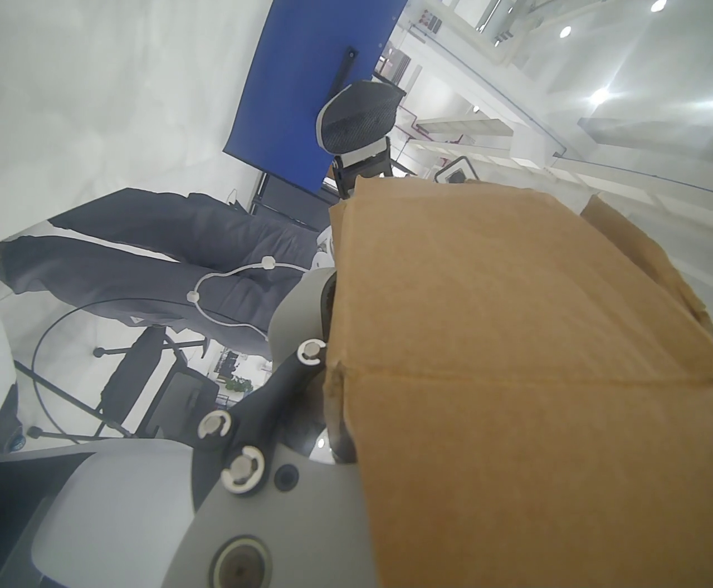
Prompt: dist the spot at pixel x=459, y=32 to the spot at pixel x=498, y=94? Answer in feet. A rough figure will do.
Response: 4 feet

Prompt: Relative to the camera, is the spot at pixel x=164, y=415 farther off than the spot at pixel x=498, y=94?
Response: Nope

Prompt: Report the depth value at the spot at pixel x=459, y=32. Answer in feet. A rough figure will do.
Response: 13 feet

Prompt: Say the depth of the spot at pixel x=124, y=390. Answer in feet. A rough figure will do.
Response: 4 feet

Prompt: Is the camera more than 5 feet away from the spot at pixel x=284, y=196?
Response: Yep

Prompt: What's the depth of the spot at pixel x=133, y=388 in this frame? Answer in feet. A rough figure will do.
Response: 4 feet

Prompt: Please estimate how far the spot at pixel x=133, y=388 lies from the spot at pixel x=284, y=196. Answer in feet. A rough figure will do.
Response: 10 feet

